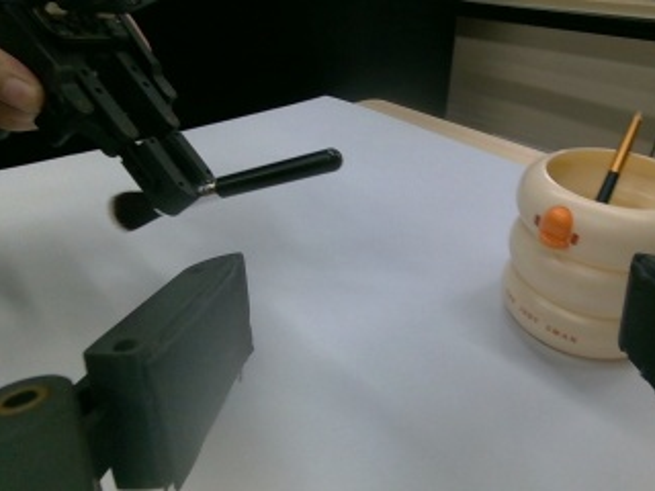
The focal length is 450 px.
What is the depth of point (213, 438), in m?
0.218
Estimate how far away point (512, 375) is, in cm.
25.2
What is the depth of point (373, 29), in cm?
114.7
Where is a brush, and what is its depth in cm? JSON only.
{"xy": [275, 172], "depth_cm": 22.7}
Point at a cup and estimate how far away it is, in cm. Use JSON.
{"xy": [602, 246], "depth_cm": 21.4}
